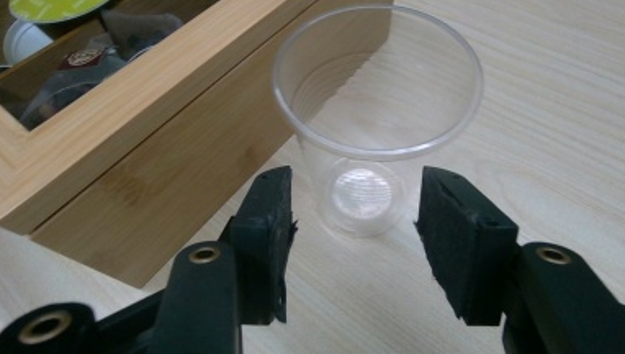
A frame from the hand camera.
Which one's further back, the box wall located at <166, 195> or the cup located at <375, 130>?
The cup
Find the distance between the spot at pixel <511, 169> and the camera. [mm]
201 mm
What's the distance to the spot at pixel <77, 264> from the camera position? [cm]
19.0 cm
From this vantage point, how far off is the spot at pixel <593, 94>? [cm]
22.5 cm
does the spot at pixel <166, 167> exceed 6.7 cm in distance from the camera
Yes
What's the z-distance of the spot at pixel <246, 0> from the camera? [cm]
15.4 cm
